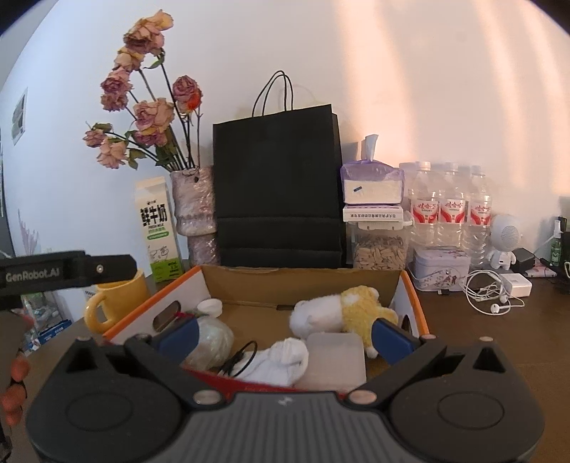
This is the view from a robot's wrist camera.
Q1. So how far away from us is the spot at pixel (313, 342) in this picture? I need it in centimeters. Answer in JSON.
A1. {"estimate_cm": 26.8}

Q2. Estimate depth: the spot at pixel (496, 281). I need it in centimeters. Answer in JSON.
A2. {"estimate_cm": 37.5}

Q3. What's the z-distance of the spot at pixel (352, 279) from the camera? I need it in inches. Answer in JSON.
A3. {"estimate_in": 14.8}

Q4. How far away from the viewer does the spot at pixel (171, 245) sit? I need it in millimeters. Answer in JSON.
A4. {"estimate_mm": 558}

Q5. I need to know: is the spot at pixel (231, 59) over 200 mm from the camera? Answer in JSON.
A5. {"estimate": true}

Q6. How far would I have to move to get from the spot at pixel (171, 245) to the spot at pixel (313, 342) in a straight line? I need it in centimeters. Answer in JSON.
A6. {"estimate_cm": 42.3}

